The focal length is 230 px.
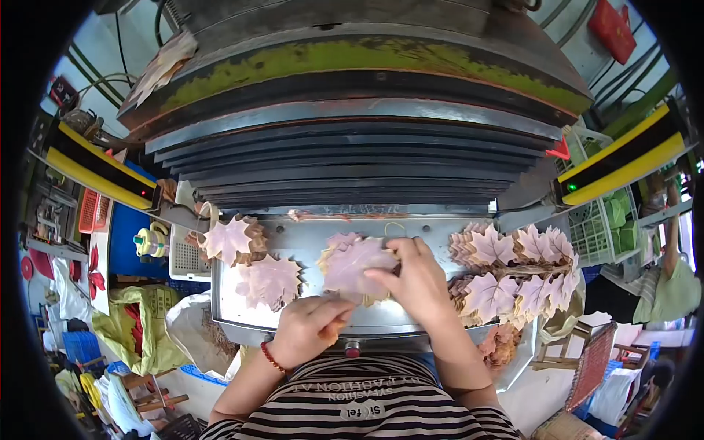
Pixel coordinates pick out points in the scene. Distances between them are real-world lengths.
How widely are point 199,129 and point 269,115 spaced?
8.3 cm

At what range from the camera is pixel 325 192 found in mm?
304

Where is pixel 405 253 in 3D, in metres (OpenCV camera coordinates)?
(0.052, 0.036, 0.291)

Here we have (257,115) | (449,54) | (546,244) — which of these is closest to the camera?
(449,54)

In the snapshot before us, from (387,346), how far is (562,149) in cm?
52.5

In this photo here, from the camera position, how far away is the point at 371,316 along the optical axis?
34.1cm

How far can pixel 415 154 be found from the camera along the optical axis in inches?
8.78

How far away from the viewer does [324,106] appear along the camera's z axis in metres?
0.161

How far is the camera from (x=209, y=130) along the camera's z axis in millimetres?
169

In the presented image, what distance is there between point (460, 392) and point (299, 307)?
0.929ft

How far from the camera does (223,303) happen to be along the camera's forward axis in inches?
13.54

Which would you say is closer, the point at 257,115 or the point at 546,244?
the point at 257,115

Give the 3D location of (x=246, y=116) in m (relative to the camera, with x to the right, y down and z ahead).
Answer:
(-0.104, -0.096, 0.161)

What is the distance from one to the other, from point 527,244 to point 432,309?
204mm

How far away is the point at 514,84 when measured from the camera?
0.400 feet

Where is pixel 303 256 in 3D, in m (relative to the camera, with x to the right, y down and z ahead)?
(-0.104, 0.053, 0.368)

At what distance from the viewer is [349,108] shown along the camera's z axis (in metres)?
0.164

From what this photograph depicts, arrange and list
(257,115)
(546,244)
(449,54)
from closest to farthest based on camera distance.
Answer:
(449,54)
(257,115)
(546,244)

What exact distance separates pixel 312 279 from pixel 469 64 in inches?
13.82

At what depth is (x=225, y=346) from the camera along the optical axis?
1.839 feet

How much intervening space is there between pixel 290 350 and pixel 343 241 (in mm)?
173
